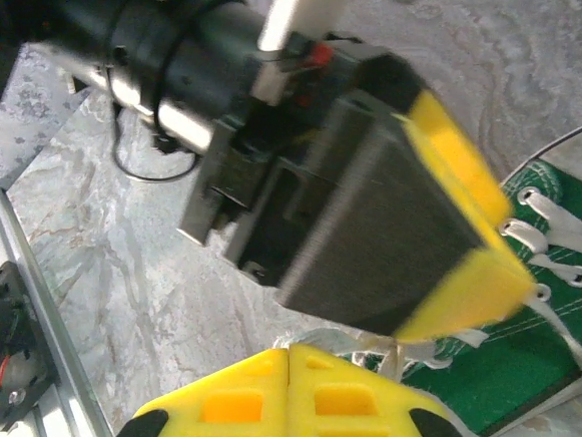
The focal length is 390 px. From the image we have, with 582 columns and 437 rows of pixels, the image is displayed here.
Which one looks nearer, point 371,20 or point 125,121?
point 371,20

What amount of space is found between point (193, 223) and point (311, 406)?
2.71 inches

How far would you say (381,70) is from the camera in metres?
0.150

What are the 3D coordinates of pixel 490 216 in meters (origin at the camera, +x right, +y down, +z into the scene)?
(0.082, -0.001, 0.161)

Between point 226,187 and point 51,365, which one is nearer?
point 226,187

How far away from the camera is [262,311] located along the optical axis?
276mm

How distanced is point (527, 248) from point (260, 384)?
15.4cm

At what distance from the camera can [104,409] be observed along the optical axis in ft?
0.991

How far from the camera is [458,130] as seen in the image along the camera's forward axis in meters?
0.158

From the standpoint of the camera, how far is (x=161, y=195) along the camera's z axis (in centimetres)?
38.9

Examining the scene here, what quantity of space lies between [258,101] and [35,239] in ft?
1.570

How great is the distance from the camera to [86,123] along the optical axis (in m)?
0.542

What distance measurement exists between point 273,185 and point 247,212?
1.2 centimetres

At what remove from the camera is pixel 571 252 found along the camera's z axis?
0.562 ft

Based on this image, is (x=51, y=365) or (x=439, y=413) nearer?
(x=439, y=413)

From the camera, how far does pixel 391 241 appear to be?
0.094 m

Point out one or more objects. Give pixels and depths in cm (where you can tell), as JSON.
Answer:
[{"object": "shoe", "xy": [549, 312], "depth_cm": 17.2}, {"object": "white lace", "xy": [363, 341]}]

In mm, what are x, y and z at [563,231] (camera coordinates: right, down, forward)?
(121, 6, 175)
